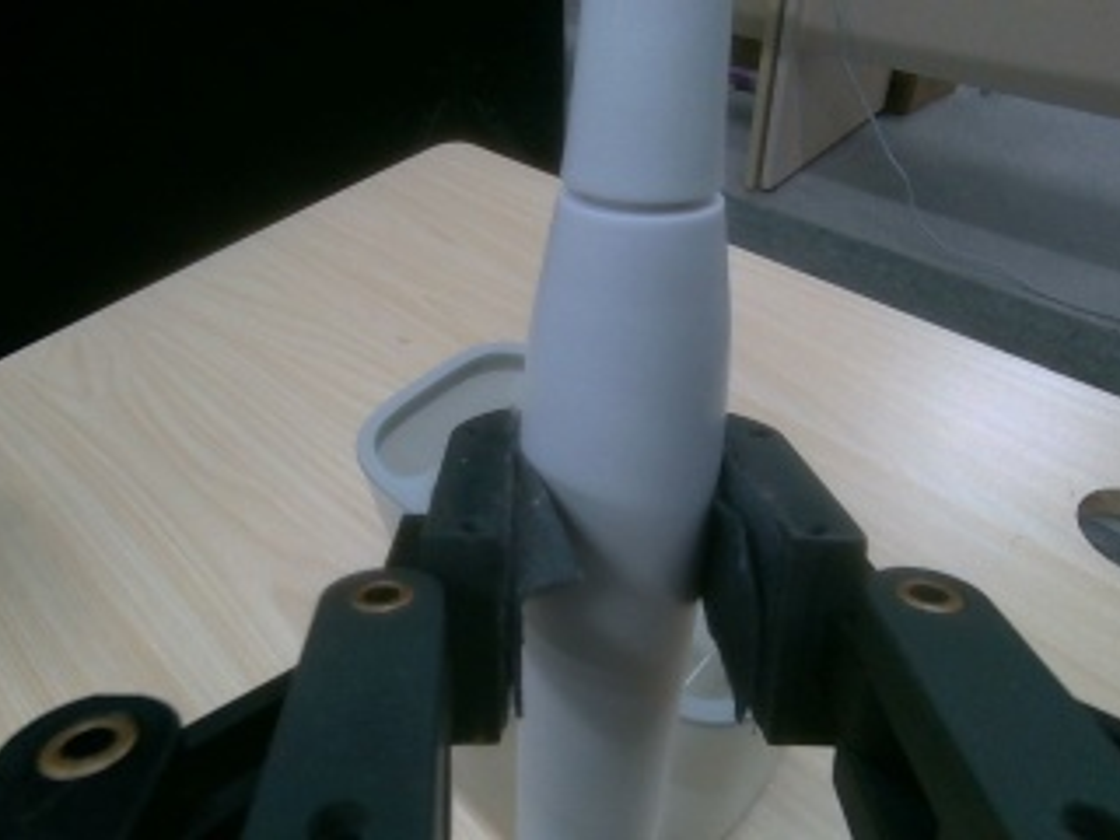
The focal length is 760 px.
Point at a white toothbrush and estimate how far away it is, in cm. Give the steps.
Pixel: (624, 456)
Opposite edges: (522, 414), (721, 425)
Size in pixels = √((721 - 522)² + (425 - 414)²) = 199 px
True size ≈ 2.3 cm
Depth = focal length · true size / size in pixels = 760 · 2.3 / 199 = 8.8 cm
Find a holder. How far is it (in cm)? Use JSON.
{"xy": [411, 421], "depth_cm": 25.7}
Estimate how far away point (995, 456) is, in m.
0.364
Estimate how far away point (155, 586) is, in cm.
34.6
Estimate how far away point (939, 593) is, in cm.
7.1
